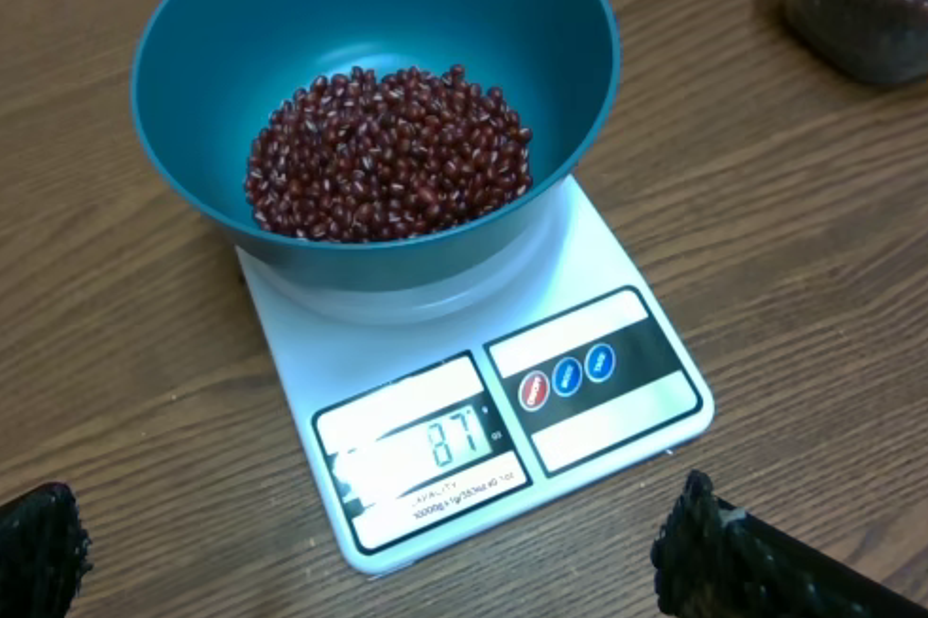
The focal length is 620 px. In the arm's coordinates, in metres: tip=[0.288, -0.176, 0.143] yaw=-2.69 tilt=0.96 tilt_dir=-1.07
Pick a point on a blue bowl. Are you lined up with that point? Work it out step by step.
Blue bowl: at (257, 27)
Going straight down, the gripper lands at: (411, 588)
Gap right in the picture ≈ -0.060 m
Gap up in the picture ≈ 0.215 m
Picture right, in the arm's axes = (cos(yaw), sin(yaw)) = (cos(-2.69), sin(-2.69)) = (-0.900, -0.436)
Picture up, in the arm's axes = (-sin(yaw), cos(yaw)) = (0.436, -0.900)
Move = gap right × picture right + gap up × picture up = -0.060 × (-0.900, -0.436) + 0.215 × (0.436, -0.900) = (0.148, -0.167) m
Target = tip + move = (0.288, -0.176) + (0.148, -0.167) = (0.436, -0.343) m
Length of the move = √(0.148² + (-0.167)²) = 0.223 m
Lined up (within 0.02 m)? 0.223 ≥ 0.02, so no
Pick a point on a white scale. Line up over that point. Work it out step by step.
White scale: at (488, 386)
Going straight down, the gripper lands at: (411, 588)
Gap right in the picture ≈ 0.032 m
Gap up in the picture ≈ 0.070 m
Picture right, in the arm's axes = (cos(yaw), sin(yaw)) = (cos(-2.69), sin(-2.69)) = (-0.900, -0.436)
Picture up, in the arm's axes = (-sin(yaw), cos(yaw)) = (0.436, -0.900)
Move = gap right × picture right + gap up × picture up = 0.032 × (-0.900, -0.436) + 0.070 × (0.436, -0.900) = (0.002, -0.077) m
Target = tip + move = (0.288, -0.176) + (0.002, -0.077) = (0.290, -0.253) m
Length of the move = √(0.002² + (-0.077)²) = 0.077 m
Lined up to begin with (within 0.02 m)? 0.077 ≥ 0.02, so no
